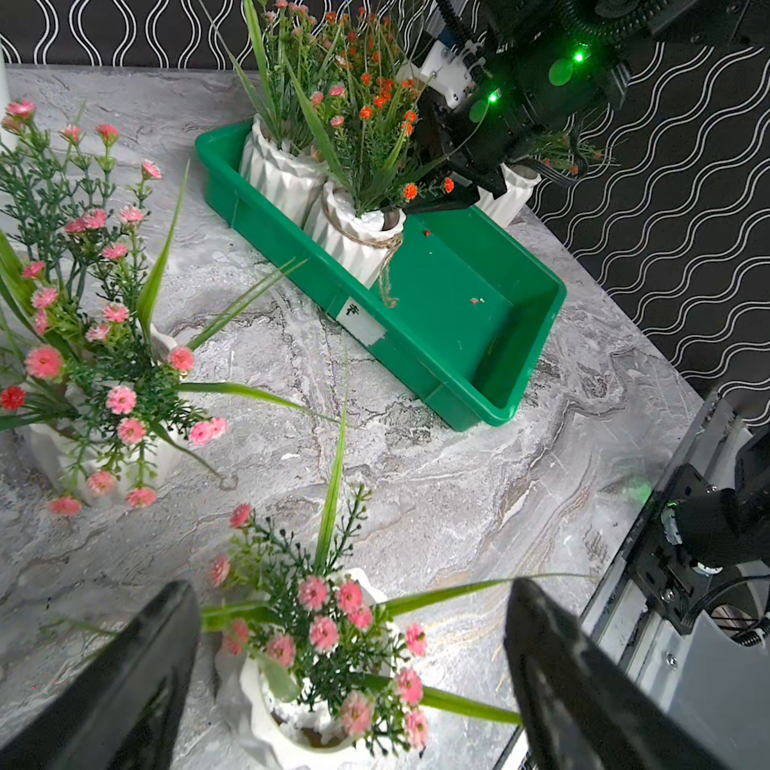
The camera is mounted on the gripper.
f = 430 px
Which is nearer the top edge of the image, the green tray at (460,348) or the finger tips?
The green tray at (460,348) is closer to the top edge than the finger tips.
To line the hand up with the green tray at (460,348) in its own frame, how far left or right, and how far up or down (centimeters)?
Move the gripper 11.9 centimeters to the right and 11.7 centimeters down.
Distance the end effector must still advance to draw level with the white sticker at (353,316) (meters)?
About 0.321 meters.
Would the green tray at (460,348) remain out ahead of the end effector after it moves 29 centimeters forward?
Yes
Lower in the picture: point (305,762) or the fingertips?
Point (305,762) is lower in the picture.
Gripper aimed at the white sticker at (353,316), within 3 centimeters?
No
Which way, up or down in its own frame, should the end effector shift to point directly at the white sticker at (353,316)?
It's down in the gripper's frame.
